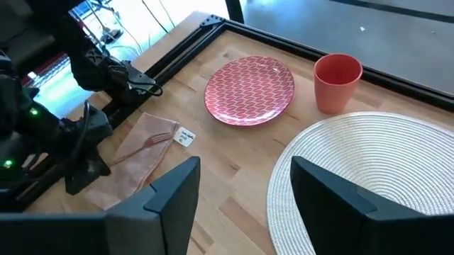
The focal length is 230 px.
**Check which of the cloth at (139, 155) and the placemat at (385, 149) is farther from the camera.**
The cloth

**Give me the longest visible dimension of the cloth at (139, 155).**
Roughly 23.9 cm

